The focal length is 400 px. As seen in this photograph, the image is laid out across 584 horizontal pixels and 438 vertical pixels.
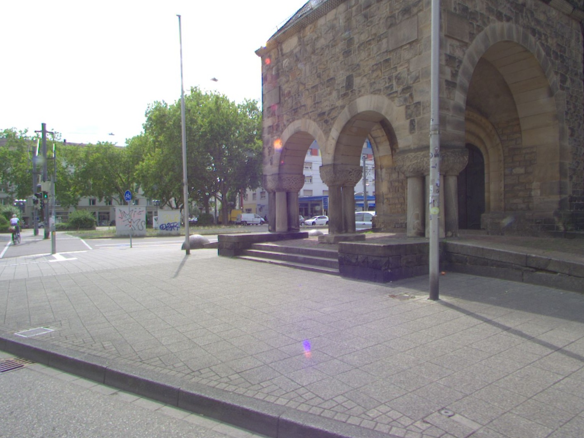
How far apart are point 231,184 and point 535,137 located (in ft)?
165

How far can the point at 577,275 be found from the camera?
603cm

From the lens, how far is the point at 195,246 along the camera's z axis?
16827 millimetres

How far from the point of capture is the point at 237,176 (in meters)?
58.5

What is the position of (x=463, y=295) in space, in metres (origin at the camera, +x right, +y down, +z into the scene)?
(2.63, 1.12, 6.19)

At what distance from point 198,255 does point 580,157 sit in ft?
39.3

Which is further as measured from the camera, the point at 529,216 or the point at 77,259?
the point at 77,259

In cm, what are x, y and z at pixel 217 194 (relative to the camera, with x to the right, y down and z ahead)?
(-1227, -384, 6548)

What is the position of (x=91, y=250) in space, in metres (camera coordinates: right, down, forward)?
(-9.48, 1.43, 18.91)

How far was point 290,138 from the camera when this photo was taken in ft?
41.5

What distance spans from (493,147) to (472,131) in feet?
3.77

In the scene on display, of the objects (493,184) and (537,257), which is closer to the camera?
(537,257)

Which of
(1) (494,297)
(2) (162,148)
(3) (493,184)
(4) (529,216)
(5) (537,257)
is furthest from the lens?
(2) (162,148)

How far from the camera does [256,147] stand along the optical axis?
55576 millimetres

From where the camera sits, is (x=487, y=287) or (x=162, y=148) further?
(x=162, y=148)

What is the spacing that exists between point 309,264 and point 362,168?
3462mm

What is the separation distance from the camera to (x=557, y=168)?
37.0 feet

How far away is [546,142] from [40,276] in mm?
13851

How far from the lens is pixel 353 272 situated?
25.4 feet

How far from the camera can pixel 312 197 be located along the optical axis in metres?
78.5

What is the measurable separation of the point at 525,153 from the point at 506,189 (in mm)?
1123

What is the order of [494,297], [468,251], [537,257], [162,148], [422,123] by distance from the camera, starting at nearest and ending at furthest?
[494,297] < [537,257] < [468,251] < [422,123] < [162,148]

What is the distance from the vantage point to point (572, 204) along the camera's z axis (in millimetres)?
11544
